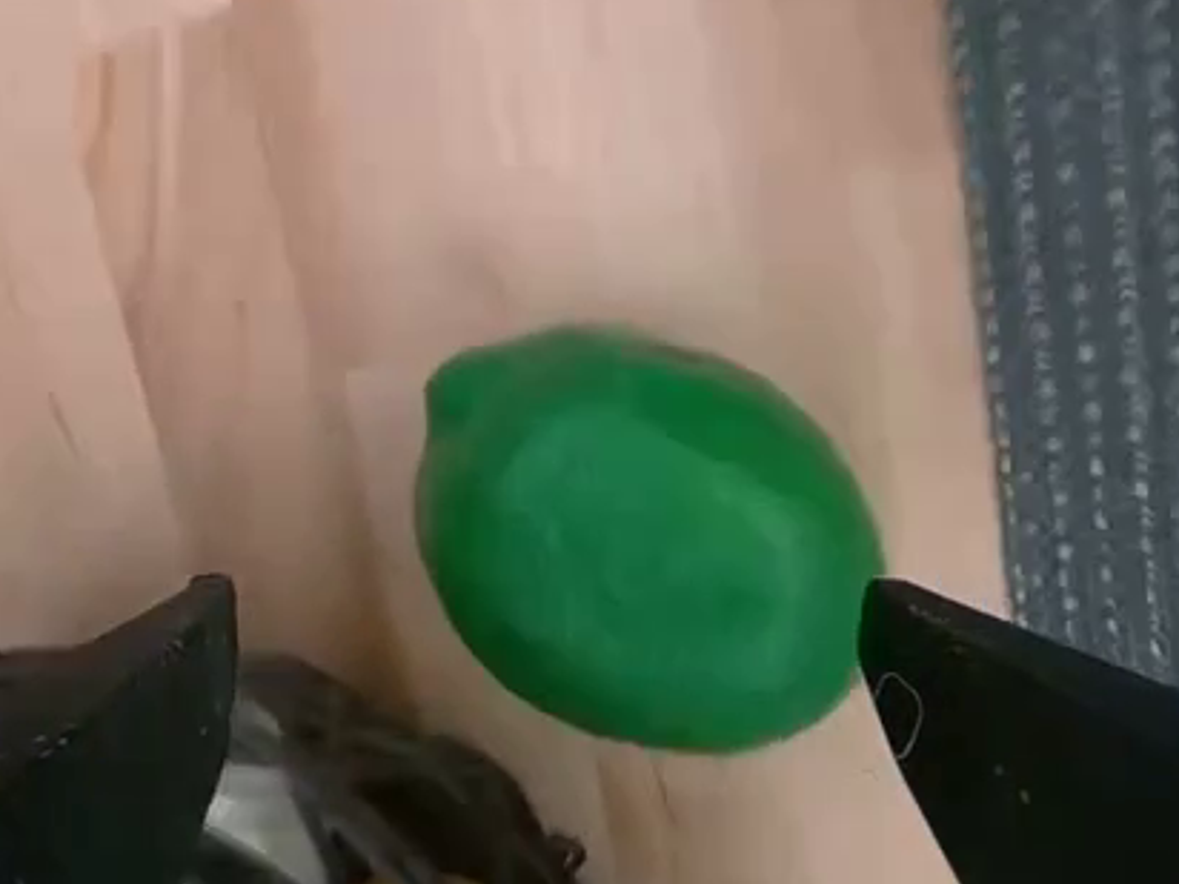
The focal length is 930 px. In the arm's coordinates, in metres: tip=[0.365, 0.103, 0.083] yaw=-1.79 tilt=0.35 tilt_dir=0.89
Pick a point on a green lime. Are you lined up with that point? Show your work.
Green lime: at (642, 539)
Going straight down, the gripper lands at: (611, 538)
Offset right in the picture ≈ 0.004 m
Offset up in the picture ≈ 0.000 m
Picture right, in the arm's axes = (cos(yaw), sin(yaw)) = (cos(-1.79), sin(-1.79)) = (-0.217, -0.976)
Picture up, in the arm's axes = (-sin(yaw), cos(yaw)) = (0.976, -0.217)
Move = offset right × picture right + offset up × picture up = 0.004 × (-0.217, -0.976) + 0.000 × (0.976, -0.217) = (-0.001, -0.004) m
Target = tip + move = (0.365, 0.103) + (-0.001, -0.004) = (0.364, 0.099) m
Distance to move = √((-0.001)² + (-0.004)²) = 0.004 m
Lined up (within 0.02 m)? 0.004 < 0.02, so yes
